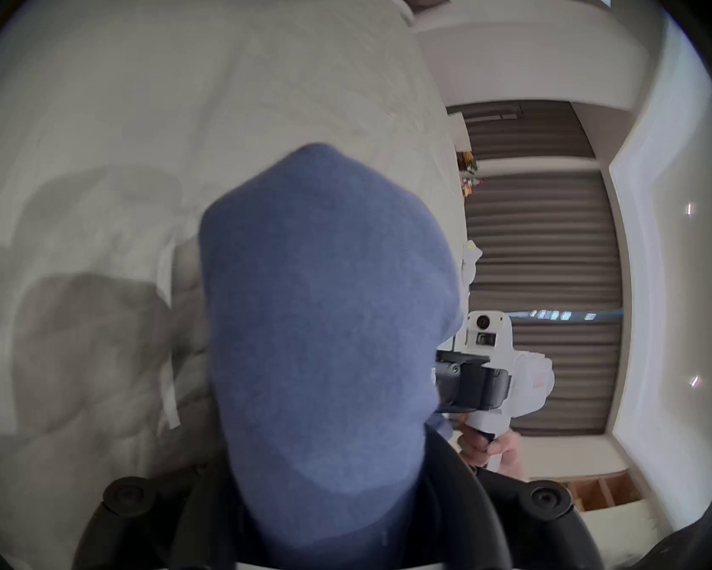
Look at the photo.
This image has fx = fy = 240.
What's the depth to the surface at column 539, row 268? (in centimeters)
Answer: Maybe 230.1 centimeters.
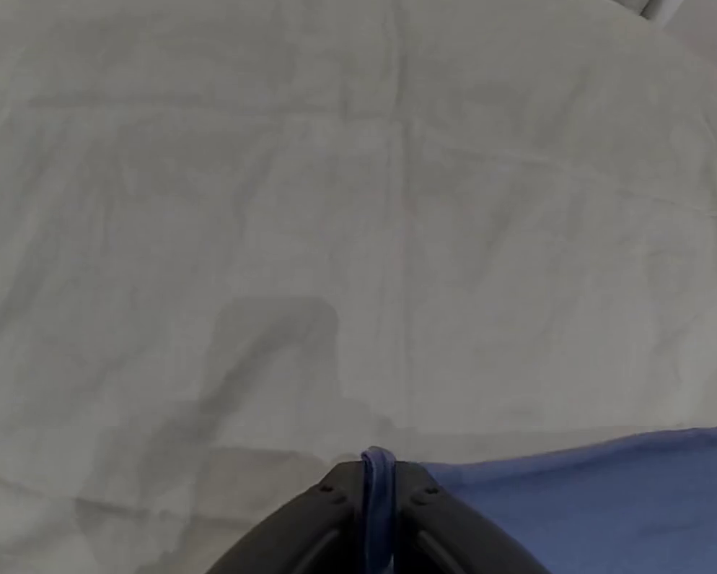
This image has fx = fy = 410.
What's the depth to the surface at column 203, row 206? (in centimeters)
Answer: Maybe 18.8 centimeters.
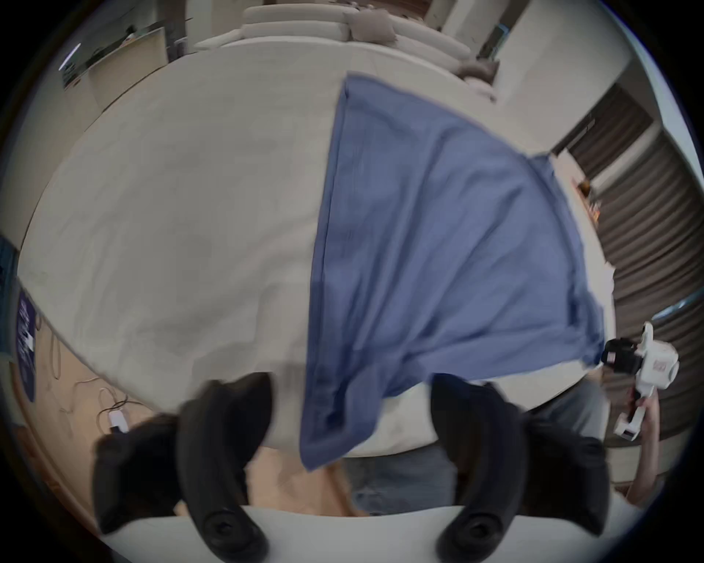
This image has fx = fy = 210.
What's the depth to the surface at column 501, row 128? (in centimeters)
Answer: Maybe 42.1 centimeters.
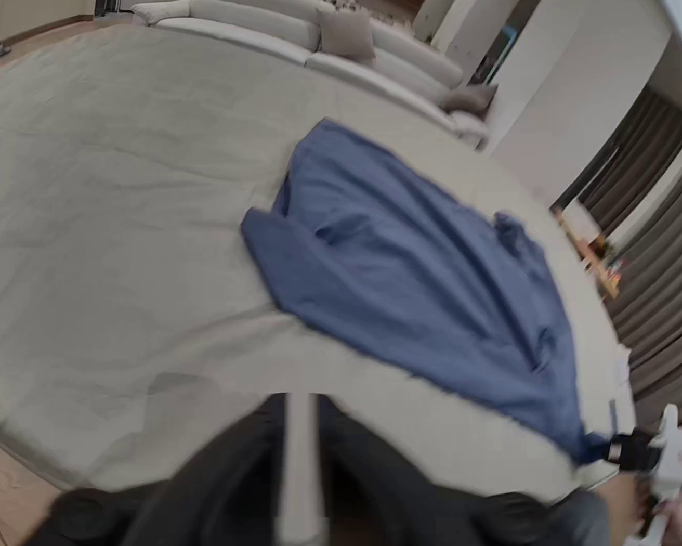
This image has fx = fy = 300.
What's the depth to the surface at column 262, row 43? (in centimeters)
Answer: Maybe 147.3 centimeters.
